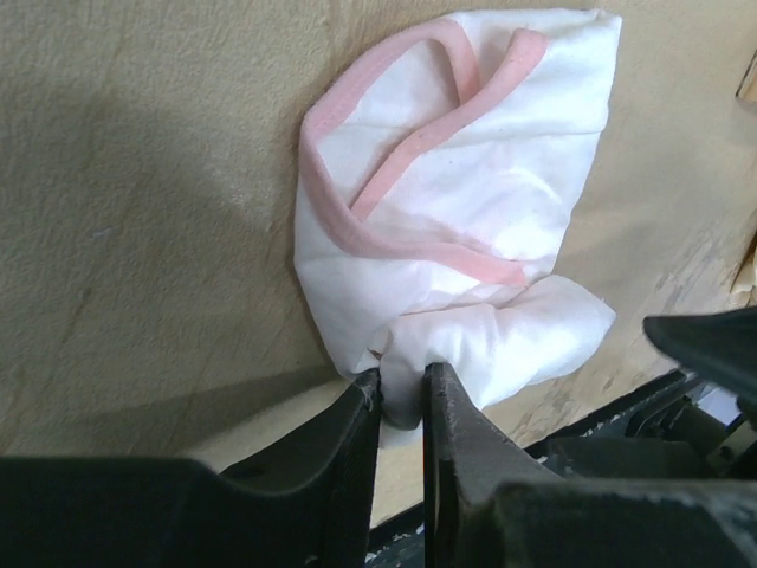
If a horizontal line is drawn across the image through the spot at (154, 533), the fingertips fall above it.
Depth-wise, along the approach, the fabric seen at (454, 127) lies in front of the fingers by 34 millimeters.
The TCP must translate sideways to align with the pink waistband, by 15 millimeters left.
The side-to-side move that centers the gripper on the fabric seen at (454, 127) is 12 millimeters right.
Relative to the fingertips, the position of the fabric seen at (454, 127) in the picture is higher.
